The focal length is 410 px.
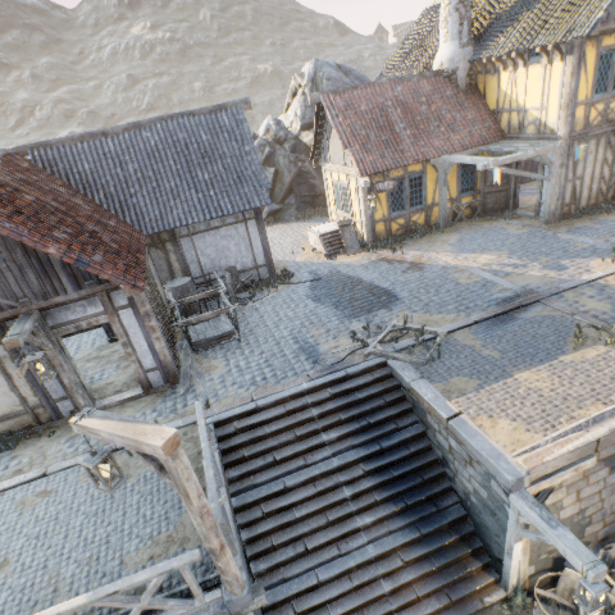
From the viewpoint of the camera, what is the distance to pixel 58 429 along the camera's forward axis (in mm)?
9741

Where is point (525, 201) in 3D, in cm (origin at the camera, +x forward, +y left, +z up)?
(1923, -999, 475)

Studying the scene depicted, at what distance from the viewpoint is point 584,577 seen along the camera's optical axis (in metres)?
5.28

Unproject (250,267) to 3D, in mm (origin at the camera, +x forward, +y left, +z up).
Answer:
(15720, 2157, 1465)

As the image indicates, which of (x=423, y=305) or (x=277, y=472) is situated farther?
(x=423, y=305)

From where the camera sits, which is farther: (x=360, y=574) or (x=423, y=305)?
(x=423, y=305)

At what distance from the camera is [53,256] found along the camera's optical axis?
8.40 m

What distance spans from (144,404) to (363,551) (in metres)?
6.18

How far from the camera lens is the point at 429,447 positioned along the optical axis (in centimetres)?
896

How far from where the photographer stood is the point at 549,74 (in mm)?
14797

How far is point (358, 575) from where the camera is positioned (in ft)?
24.9

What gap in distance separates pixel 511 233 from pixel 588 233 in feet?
8.05

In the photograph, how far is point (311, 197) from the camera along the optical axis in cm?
2472

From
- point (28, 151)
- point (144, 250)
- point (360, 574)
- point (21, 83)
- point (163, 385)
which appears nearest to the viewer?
point (360, 574)

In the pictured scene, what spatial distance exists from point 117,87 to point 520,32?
242 ft

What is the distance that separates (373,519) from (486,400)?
3.35 meters

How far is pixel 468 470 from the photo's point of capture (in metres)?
7.68

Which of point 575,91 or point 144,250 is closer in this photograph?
point 144,250

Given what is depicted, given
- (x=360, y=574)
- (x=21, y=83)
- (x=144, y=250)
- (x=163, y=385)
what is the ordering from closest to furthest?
(x=360, y=574) → (x=163, y=385) → (x=144, y=250) → (x=21, y=83)

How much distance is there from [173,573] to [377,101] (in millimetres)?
17060

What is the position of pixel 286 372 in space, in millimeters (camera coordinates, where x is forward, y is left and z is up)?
(10229, 533, -1661)

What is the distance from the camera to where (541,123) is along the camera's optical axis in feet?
51.1

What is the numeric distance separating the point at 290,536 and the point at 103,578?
339 cm
